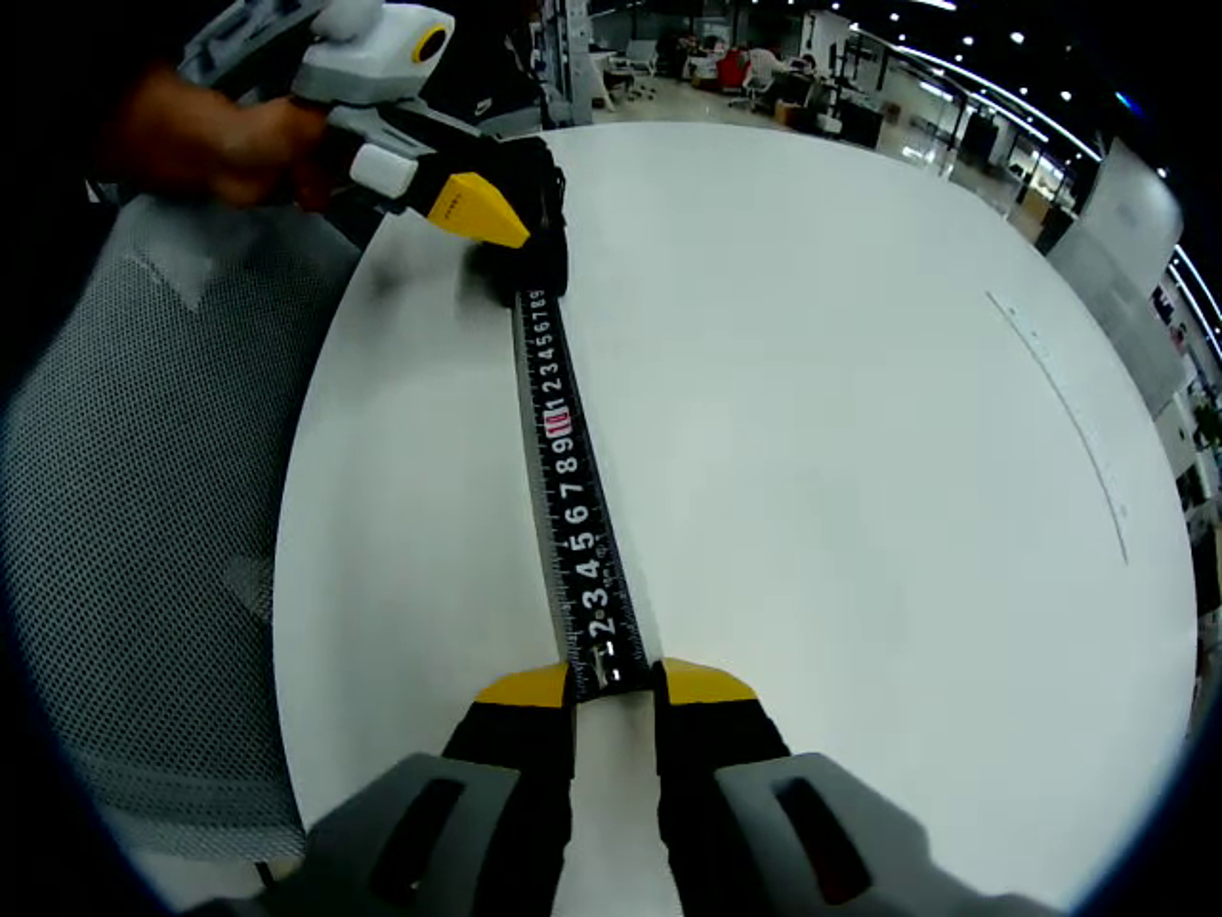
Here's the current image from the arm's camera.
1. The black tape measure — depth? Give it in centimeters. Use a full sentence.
Measured from the camera, the black tape measure is 12.6cm away.
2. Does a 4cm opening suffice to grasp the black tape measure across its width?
Yes
